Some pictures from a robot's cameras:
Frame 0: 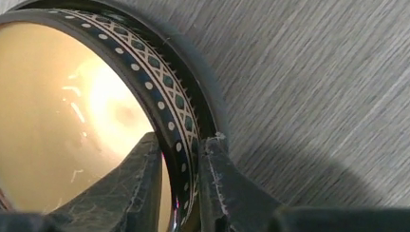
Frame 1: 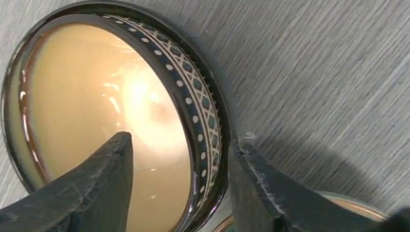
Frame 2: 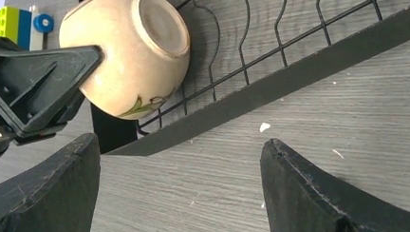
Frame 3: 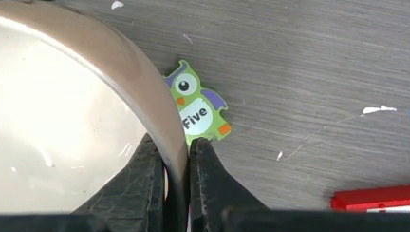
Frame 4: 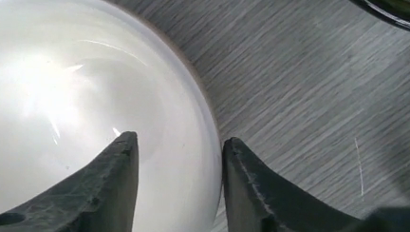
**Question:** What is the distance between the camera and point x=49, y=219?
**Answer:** 74 mm

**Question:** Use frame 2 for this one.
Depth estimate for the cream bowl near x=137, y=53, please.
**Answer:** 309 mm

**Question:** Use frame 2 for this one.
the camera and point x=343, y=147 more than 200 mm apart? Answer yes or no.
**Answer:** Yes

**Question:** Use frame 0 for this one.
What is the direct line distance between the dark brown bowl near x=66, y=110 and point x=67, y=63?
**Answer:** 24 mm

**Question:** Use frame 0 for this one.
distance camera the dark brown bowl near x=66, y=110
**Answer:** 187 mm

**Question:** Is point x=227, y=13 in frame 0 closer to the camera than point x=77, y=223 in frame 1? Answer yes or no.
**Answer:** No

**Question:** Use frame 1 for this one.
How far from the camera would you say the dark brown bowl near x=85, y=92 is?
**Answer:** 207 mm

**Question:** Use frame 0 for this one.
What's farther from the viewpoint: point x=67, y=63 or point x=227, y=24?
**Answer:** Point x=227, y=24

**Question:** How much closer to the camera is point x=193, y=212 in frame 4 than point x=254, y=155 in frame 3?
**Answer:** 209 mm

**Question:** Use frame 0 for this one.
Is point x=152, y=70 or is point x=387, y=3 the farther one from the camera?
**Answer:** Point x=387, y=3

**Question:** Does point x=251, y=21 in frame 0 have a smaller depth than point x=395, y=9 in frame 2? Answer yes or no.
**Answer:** Yes

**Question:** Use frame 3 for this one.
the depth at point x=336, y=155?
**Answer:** 350 mm

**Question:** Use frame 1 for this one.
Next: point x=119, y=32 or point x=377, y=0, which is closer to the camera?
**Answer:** Point x=119, y=32

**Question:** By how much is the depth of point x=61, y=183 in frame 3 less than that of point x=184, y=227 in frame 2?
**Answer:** 219 mm

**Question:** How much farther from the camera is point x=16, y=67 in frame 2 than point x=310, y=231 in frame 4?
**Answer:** 246 mm

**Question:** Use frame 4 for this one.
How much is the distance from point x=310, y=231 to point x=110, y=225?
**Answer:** 48 mm

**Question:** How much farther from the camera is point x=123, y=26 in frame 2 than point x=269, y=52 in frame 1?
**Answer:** 81 mm

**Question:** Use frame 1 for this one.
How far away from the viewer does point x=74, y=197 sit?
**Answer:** 88 mm

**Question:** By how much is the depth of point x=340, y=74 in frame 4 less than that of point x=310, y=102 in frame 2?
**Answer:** 133 mm

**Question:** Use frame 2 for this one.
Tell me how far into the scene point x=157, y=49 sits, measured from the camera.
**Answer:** 315 mm

